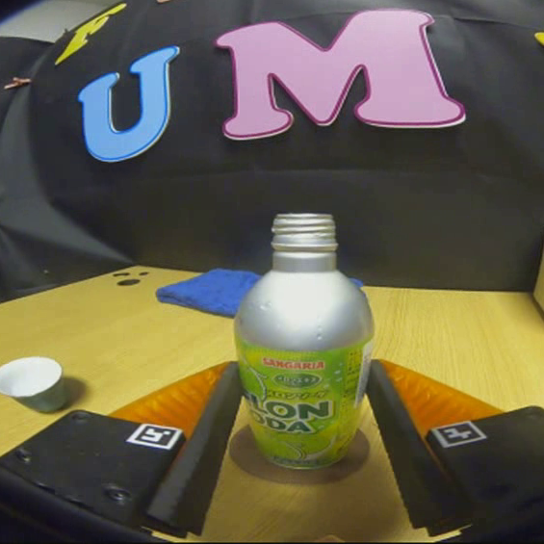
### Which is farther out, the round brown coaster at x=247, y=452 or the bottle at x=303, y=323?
The round brown coaster.

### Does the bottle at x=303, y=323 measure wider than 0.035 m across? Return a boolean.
True

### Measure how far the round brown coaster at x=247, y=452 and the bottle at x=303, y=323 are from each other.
11.3 cm.

